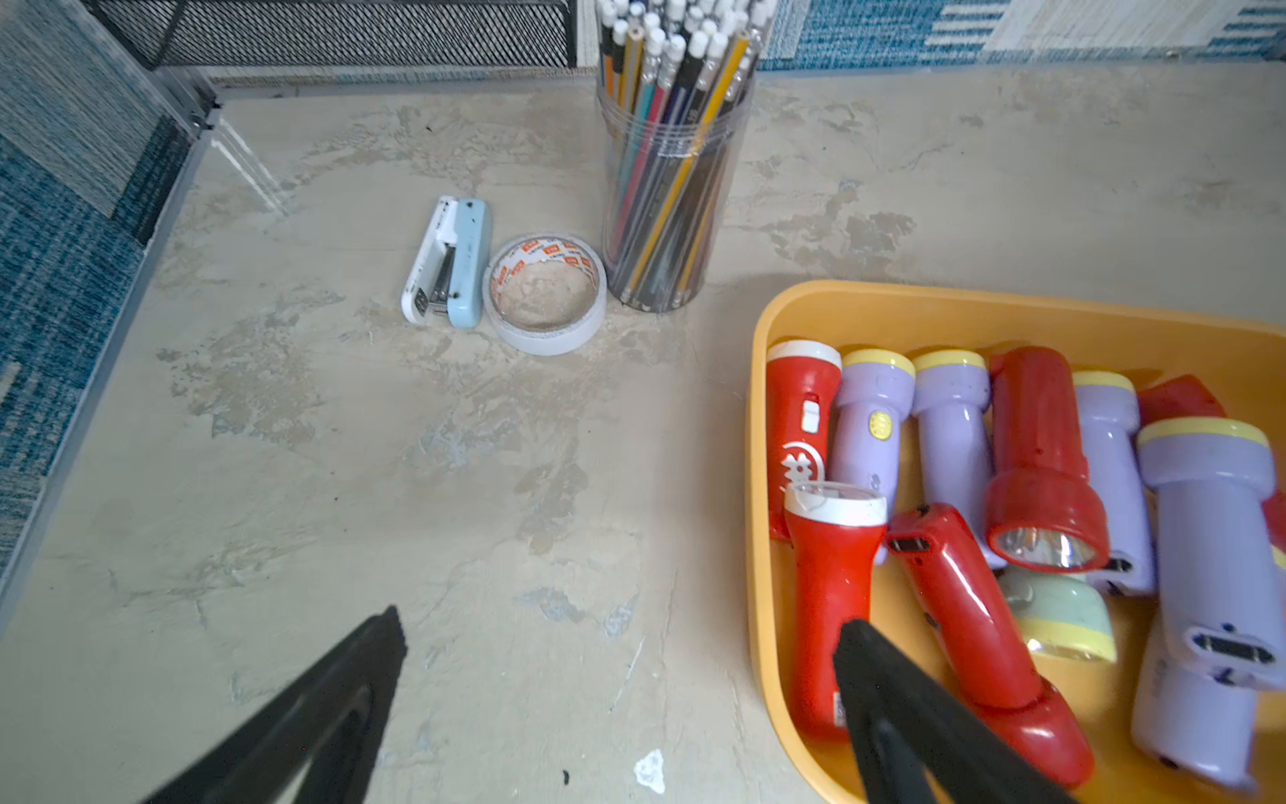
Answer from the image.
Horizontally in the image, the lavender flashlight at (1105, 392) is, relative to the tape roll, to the right.
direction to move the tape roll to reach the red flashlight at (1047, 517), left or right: right
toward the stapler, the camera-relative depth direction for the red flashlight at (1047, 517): farther
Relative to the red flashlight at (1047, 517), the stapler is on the left in the image.
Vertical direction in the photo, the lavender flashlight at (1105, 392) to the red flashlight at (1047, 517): down.
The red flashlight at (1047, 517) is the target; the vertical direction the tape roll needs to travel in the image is down.
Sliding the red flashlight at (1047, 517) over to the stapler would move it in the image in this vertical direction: up.
